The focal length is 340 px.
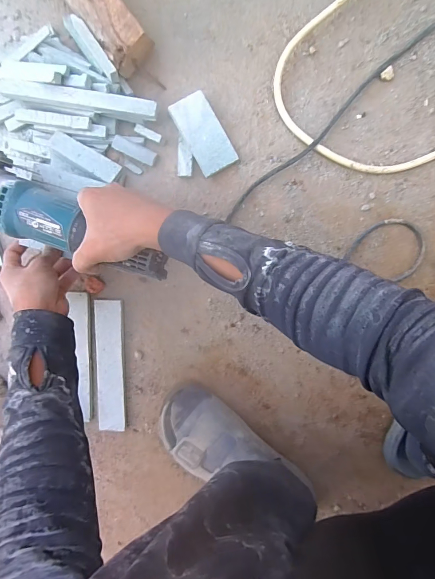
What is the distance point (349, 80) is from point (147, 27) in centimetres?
27.6

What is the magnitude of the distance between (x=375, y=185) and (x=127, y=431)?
0.51 metres

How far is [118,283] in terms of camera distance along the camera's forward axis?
0.50 meters

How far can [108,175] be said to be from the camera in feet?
1.47

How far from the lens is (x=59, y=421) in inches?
12.75

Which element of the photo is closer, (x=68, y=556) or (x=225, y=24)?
(x=68, y=556)

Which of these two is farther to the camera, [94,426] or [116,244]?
[94,426]

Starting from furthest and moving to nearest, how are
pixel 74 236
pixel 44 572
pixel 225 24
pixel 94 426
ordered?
pixel 94 426 → pixel 225 24 → pixel 74 236 → pixel 44 572

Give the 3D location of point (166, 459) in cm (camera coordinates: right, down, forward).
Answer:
(-8.0, 26.7, 52.7)

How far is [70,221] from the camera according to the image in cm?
35.4

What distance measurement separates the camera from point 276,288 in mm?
259

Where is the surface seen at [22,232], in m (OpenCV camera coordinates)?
(-0.212, -0.062, 0.366)

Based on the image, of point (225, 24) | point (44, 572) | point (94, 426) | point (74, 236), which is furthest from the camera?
point (94, 426)

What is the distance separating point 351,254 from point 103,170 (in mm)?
353

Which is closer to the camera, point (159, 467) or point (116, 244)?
point (116, 244)

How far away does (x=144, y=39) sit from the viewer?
420 millimetres

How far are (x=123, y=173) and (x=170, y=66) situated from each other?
0.512 feet

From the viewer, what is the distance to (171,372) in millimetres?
508

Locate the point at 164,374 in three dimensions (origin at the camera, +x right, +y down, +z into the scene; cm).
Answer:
(-7.9, 12.8, 51.0)

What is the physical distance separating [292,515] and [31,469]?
247mm

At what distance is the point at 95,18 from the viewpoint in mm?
420

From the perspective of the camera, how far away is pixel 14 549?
0.830 ft

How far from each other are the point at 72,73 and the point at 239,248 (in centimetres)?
34.8
